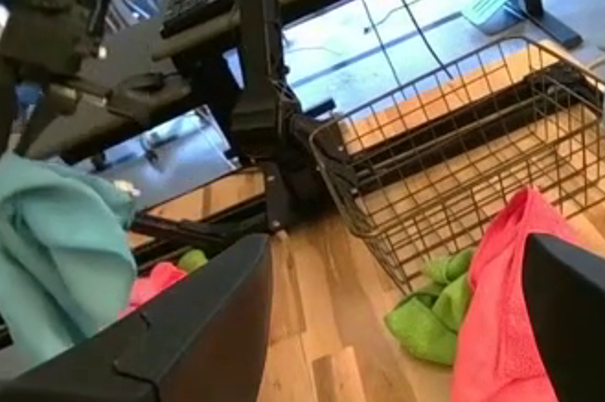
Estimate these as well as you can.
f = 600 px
Across and up/down, how far is the pink towel @ <504, 393> from where the TCP is pointing, in millimeters? Use signs: + is right and down.
=> (112, 287)
distance from camera to the pink towel @ <504, 393>, in millimeters?
=> 472
